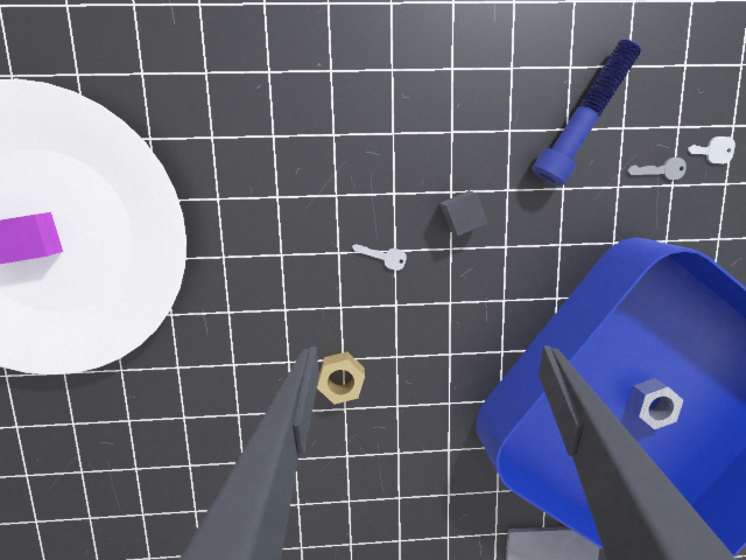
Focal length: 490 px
Prompt: Find the left/right offset of the block at (28,238) relative to the tips of the gripper.
A) 29.8 centimetres to the right B) 29.8 centimetres to the left
Response: B

Prompt: Calculate the tool-frame translation, excluding approach, that aligns the gripper with the nut at (340,390).
A) 5.5 centimetres to the left; 21.7 centimetres down B) 5.5 centimetres to the right; 21.7 centimetres down C) 5.5 centimetres to the right; 21.7 centimetres up D) 5.5 centimetres to the left; 21.7 centimetres up
Response: A

Prompt: What's the left-right and up-down distance between where the gripper is pointing and the bolt?
A) 14.6 centimetres to the left; 1.1 centimetres up B) 14.6 centimetres to the right; 1.1 centimetres up
Response: B

Prompt: Tell me the sideways distance I'd have to cover to line up with the block at (464,212).
A) 4.9 centimetres to the left B) 4.9 centimetres to the right
Response: B

Prompt: How much more forward travel do the fingers need to be level with the block at (464,212)?
A) 11.9 centimetres B) 25.9 centimetres C) 5.4 centimetres D) 2.5 centimetres
Response: B

Prompt: Relative to my fingertips, how far to the side is the plate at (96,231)?
A) 26.0 centimetres to the right B) 26.0 centimetres to the left
Response: B

Prompt: How far must I translate sideways so my jaws align with the key at (664,169)?
A) 23.0 centimetres to the right B) 23.0 centimetres to the left
Response: A

